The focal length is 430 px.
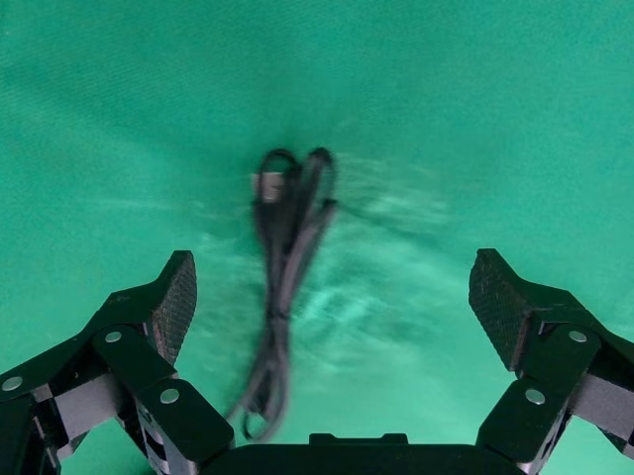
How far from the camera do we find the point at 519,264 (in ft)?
0.73

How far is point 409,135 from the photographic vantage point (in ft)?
0.62

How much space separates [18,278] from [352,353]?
0.503ft

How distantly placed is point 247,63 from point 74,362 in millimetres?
123

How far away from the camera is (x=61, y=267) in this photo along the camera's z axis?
0.18 meters

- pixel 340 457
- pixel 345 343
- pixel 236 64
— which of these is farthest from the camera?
pixel 345 343

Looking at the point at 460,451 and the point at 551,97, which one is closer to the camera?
the point at 460,451

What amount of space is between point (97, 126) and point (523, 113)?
0.18 m

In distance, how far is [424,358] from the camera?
228mm

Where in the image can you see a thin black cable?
(281,266)

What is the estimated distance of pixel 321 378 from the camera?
0.22 metres

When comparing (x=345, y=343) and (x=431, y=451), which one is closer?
(x=431, y=451)

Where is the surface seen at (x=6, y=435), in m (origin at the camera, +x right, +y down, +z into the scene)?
(-0.054, 0.034, 0.072)

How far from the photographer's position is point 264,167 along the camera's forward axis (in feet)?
0.59

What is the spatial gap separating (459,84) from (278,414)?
0.583 feet

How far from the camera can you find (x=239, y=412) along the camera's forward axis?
216mm

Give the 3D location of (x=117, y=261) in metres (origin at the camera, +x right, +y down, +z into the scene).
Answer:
(-0.084, 0.010, 0.180)

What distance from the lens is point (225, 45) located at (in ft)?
0.53
